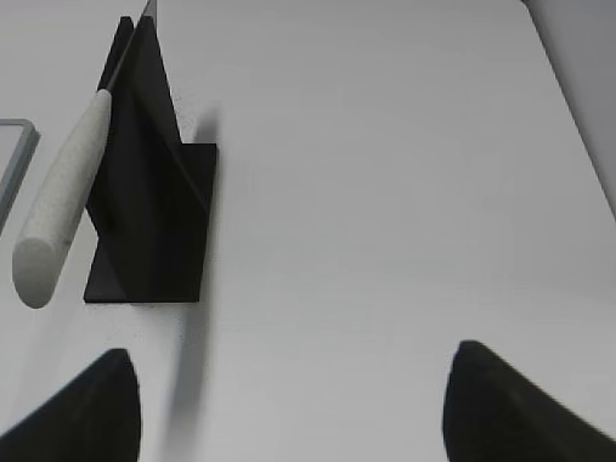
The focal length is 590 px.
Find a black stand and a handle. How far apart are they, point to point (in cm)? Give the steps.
Black stand: at (151, 191), depth ~ 42.2 cm
Handle: at (49, 230), depth ~ 26.9 cm
Gap in the image plane ~ 3.8 cm
Depth gap = 42.2 - 26.9 = 15.3 cm
Straight-line distance = sqrt(gap in the image plane**2 + depth gap**2) = sqrt(3.8**2 + 15.3**2) = 15.8 cm
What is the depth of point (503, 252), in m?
0.46
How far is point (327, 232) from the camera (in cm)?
47.5
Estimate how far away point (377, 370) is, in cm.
40.4
